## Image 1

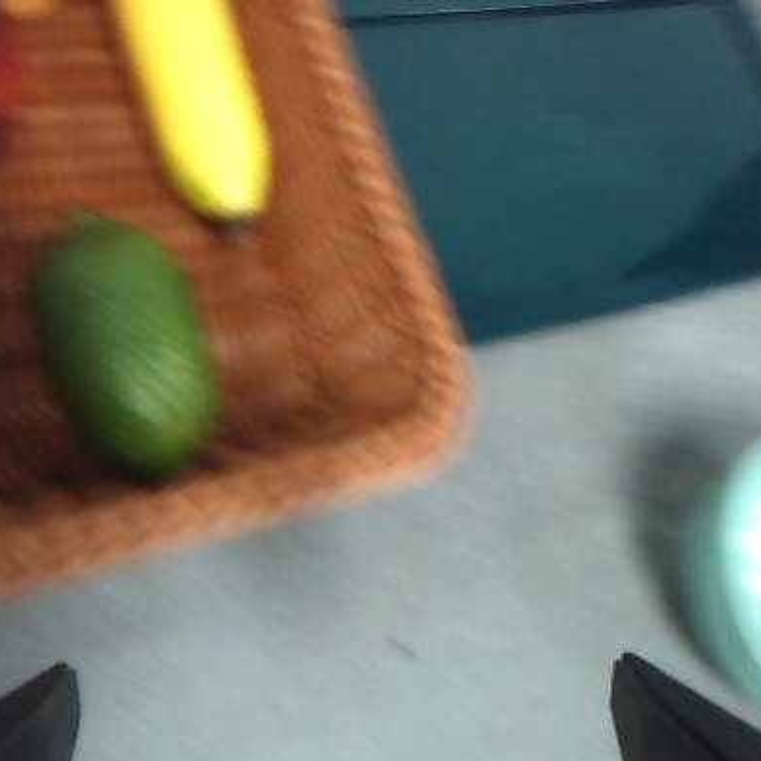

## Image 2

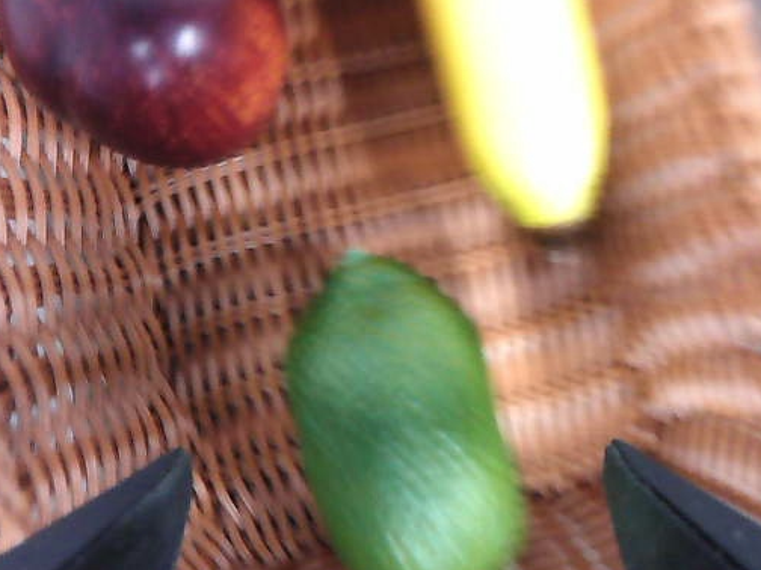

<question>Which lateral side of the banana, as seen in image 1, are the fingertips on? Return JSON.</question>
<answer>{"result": "right"}</answer>
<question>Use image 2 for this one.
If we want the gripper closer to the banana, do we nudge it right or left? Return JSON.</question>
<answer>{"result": "right"}</answer>
